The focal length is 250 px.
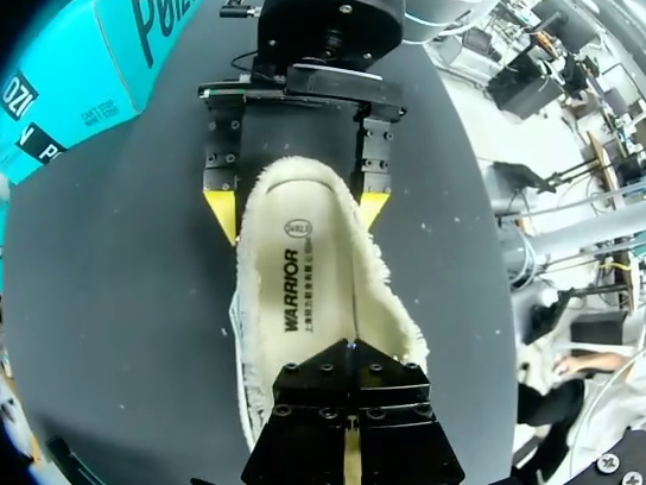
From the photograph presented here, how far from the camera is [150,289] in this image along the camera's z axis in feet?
0.508

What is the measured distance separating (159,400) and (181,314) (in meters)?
0.076

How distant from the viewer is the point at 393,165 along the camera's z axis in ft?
0.721

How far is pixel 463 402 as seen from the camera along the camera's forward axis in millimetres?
180

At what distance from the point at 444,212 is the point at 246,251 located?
186 millimetres

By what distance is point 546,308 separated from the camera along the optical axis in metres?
0.689

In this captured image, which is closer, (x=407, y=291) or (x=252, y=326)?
(x=252, y=326)

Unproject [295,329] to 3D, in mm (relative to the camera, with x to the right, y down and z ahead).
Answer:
(-18, 54, 148)

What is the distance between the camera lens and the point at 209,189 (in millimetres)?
134

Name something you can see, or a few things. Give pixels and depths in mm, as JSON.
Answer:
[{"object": "insole", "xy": [315, 283], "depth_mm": 154}]

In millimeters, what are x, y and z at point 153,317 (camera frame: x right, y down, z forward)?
(-129, 53, 151)

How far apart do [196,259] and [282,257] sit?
6.9 cm

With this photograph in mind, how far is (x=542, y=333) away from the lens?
2.005 ft

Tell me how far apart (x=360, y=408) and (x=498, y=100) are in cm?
228.0

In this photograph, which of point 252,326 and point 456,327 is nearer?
point 252,326

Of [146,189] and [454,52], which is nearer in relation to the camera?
[146,189]

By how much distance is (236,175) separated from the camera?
137 millimetres

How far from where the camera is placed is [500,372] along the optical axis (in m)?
0.196
